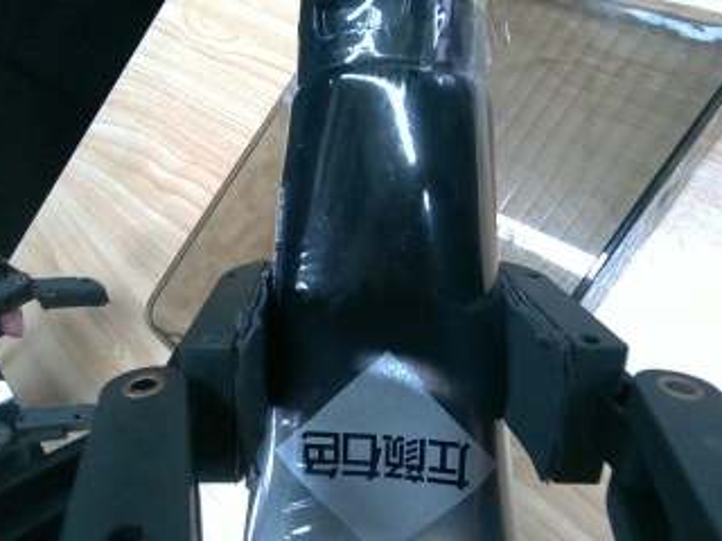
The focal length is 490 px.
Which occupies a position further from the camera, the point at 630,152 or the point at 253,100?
the point at 253,100

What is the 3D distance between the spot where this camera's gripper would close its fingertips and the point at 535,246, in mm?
148

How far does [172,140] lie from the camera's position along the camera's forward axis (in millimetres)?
362

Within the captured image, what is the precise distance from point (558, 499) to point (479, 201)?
17.4cm

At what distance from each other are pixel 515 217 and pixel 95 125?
1.180ft

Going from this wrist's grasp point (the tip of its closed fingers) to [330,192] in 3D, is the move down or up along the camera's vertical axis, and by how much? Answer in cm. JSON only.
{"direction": "up", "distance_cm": 2.0}

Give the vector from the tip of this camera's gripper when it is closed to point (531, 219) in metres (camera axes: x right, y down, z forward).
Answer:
(0.078, -0.031, 0.127)

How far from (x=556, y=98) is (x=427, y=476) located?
0.727ft

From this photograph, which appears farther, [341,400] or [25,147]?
[25,147]

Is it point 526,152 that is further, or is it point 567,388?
point 526,152

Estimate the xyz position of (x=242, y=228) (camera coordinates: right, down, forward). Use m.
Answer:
(-0.061, -0.021, 0.249)

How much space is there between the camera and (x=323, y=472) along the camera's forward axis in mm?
81

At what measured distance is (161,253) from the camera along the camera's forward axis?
340 mm

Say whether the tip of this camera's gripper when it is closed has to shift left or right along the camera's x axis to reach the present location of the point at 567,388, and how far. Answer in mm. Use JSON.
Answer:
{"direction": "right", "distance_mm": 27}

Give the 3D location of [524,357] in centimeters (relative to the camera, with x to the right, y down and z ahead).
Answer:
(2.7, 1.5, 8.4)

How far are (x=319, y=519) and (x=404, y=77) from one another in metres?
0.08

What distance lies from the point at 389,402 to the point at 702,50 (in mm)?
238

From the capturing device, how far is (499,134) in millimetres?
255

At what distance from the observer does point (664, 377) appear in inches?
2.79

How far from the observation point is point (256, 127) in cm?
32.8

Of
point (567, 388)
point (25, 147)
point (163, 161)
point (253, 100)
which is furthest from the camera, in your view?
point (25, 147)

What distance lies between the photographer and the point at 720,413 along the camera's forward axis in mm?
64

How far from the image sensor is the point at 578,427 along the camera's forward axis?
75 millimetres

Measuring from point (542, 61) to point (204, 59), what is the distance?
0.25 meters

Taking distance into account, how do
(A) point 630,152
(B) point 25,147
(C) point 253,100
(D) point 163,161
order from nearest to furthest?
(A) point 630,152 → (C) point 253,100 → (D) point 163,161 → (B) point 25,147

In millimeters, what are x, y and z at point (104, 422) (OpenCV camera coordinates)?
(-32, 19, 59)

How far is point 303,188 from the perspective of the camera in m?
0.09
